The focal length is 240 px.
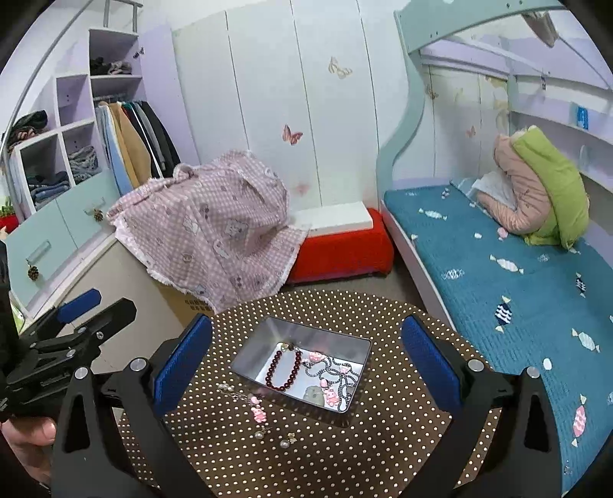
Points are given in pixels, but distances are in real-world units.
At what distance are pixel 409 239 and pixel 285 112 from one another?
98.7 cm

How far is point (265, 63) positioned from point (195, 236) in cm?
108.0

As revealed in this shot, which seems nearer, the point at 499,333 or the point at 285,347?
the point at 285,347

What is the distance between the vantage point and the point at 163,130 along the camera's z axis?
3.607 feet

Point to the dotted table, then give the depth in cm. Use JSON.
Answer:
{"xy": [345, 307], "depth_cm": 38.2}

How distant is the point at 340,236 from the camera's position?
1.266 metres

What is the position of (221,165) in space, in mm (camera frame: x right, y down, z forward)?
(-438, -437, 1114)

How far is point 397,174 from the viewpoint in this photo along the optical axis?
54.52 inches

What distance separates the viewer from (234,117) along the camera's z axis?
122.6cm

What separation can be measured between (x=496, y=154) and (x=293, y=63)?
1.256m

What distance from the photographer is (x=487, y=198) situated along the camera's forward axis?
1012 millimetres

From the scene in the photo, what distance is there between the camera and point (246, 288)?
0.950 metres

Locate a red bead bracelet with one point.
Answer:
(282, 371)

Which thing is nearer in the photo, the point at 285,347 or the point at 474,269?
the point at 285,347

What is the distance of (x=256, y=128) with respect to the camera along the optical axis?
4.175 ft

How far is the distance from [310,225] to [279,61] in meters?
1.007

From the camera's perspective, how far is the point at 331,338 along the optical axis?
0.893ft

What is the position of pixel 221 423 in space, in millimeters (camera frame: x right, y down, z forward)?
(-110, 227, 234)

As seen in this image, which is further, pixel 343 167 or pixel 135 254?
pixel 343 167

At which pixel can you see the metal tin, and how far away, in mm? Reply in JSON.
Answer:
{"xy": [268, 337], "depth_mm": 310}
